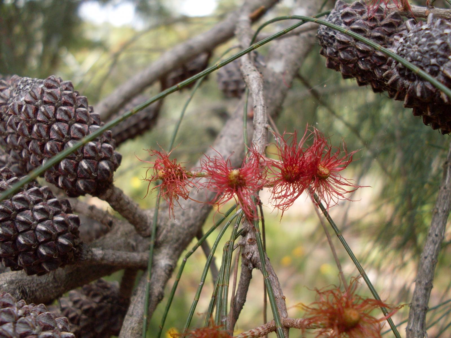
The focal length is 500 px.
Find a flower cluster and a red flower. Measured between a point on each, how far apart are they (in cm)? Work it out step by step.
Flower cluster: pixel (253, 175), depth ≈ 10.3 cm
Red flower: pixel (289, 170), depth ≈ 10.7 cm
Gap in the image plane ≈ 0.8 cm
Depth gap = 10.7 − 10.3 = 0.4 cm
Total distance = √(gap in the image plane² + depth gap²) = √(0.8² + 0.4²) = 0.9 cm
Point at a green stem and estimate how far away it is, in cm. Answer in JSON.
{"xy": [205, 271], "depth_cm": 10.0}
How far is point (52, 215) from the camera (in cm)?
10.8
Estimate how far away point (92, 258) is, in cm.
11.6
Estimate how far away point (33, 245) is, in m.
0.10
